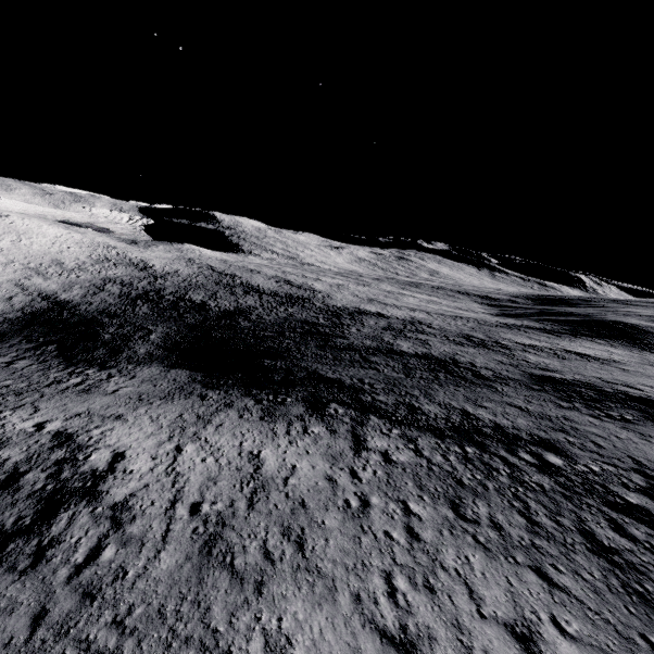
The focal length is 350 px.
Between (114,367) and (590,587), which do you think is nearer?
(590,587)

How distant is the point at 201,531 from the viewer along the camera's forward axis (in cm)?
1175

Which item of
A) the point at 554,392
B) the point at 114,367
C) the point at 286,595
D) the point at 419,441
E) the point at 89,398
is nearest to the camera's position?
the point at 286,595

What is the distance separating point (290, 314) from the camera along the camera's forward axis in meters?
64.1

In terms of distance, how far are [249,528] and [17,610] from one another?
616 cm

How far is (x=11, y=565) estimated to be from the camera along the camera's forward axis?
982cm

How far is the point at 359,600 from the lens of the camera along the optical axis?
377 inches

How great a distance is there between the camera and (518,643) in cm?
880

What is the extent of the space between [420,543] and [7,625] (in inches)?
454

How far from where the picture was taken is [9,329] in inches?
1945

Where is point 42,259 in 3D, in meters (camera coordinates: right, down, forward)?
(-62.61, -14.83, 75.23)

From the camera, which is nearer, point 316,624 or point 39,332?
point 316,624

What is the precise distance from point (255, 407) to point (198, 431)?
5.10m

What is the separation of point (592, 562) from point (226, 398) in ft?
74.9

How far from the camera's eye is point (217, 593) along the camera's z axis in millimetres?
9400

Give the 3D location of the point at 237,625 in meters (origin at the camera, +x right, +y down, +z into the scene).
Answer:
(-2.23, 7.43, 8.56)

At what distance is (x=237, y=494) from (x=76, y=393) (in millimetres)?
21969

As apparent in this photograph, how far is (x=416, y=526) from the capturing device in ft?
42.2

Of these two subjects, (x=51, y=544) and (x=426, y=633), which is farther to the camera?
(x=51, y=544)

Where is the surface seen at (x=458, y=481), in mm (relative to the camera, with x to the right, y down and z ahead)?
(6055, 7145, 16092)

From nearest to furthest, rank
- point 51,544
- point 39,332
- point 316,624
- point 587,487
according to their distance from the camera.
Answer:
point 316,624
point 51,544
point 587,487
point 39,332

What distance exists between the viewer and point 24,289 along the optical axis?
6177 cm

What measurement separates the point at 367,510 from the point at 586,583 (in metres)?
6.99
